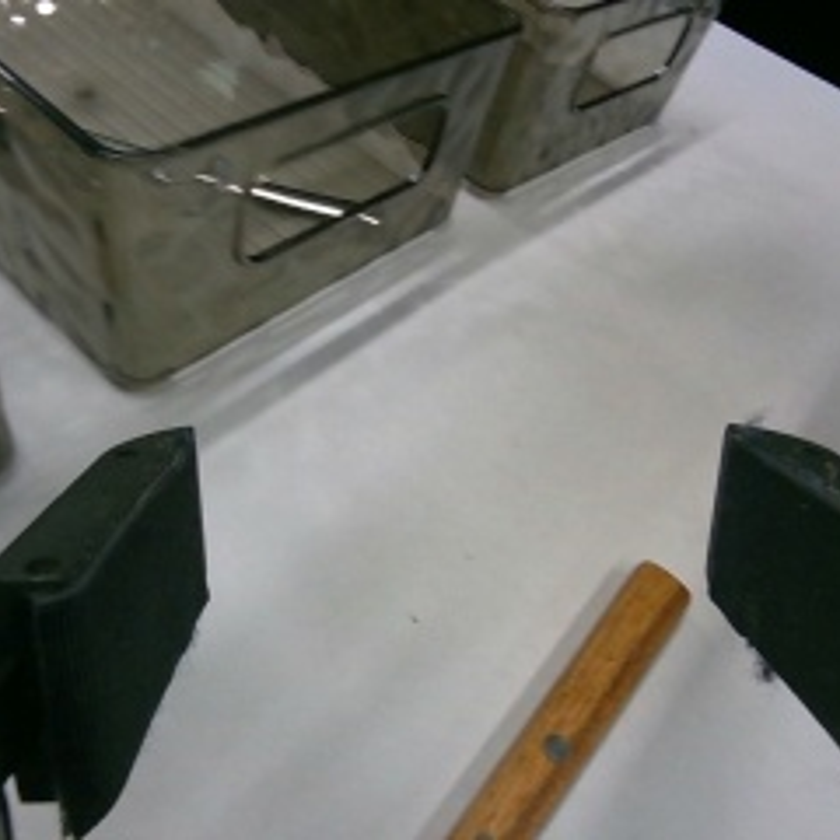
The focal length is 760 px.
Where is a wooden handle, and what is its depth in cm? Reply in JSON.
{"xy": [530, 778], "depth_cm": 15.9}
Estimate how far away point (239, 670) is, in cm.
16.9
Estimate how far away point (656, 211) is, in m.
0.330
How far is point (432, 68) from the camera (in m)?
0.209
